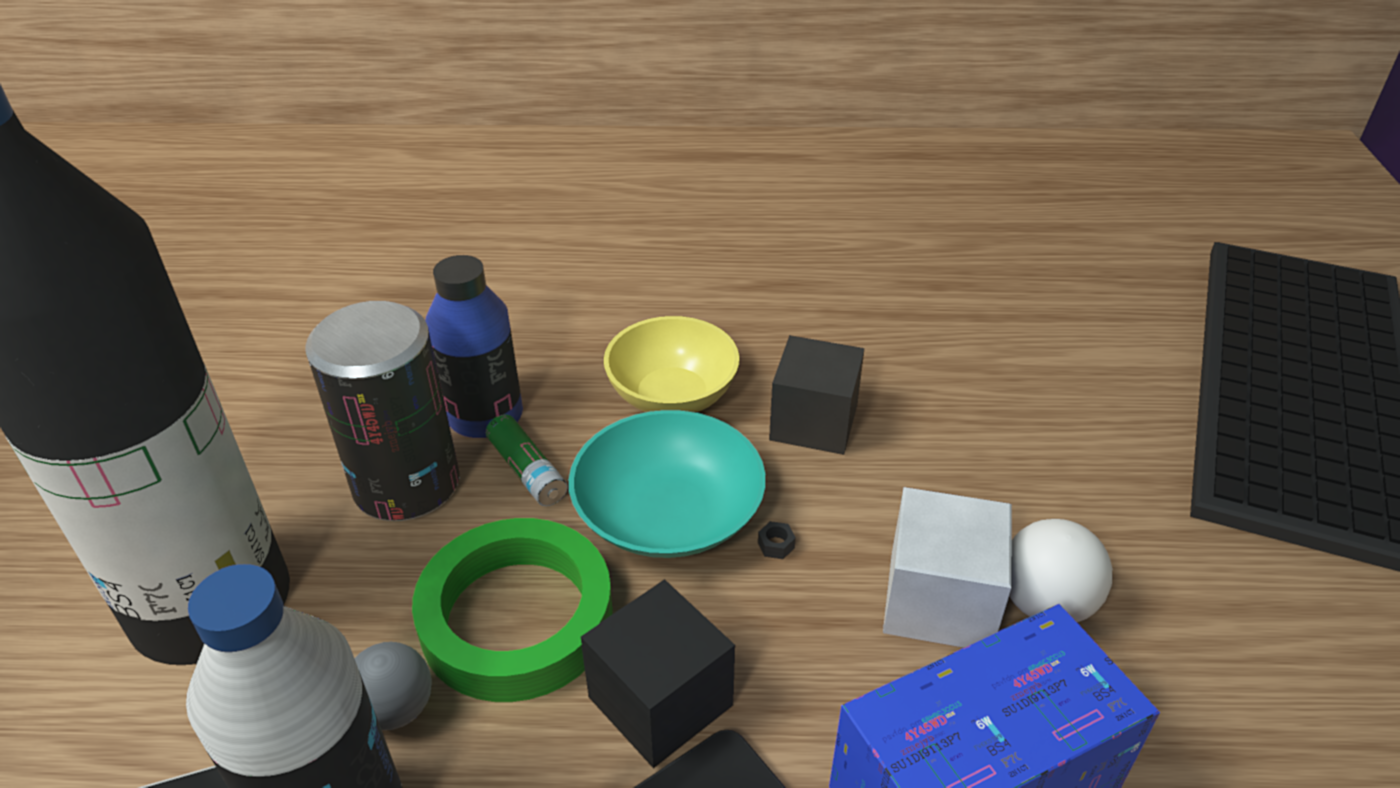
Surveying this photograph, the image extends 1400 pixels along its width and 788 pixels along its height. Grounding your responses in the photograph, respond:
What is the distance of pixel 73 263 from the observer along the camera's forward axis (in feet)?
1.391

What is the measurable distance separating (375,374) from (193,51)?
23.04 inches

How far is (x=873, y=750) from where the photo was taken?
454 millimetres

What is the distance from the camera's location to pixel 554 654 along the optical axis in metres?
0.547

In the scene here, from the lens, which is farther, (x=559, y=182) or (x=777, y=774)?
(x=559, y=182)

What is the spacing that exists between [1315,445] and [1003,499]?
201 mm

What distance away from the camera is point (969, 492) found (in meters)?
0.663

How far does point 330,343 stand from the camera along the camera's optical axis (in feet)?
1.905

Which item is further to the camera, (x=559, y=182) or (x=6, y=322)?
(x=559, y=182)

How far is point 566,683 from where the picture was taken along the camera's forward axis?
56.1cm

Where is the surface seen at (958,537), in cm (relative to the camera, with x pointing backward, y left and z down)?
(-56.0, -13.5, 7.5)

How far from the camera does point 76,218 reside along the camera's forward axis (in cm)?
42.6

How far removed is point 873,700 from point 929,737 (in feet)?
0.093

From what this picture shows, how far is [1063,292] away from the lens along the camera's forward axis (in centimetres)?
81.8

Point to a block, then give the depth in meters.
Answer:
(659,671), 0.506 meters

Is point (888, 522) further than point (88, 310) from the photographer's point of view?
Yes

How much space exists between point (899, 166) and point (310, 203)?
51.5 centimetres

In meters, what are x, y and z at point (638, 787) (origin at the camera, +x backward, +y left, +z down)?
(-0.510, 0.029, 0.187)

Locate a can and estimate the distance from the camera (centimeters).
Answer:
(385,408), 58.3 centimeters
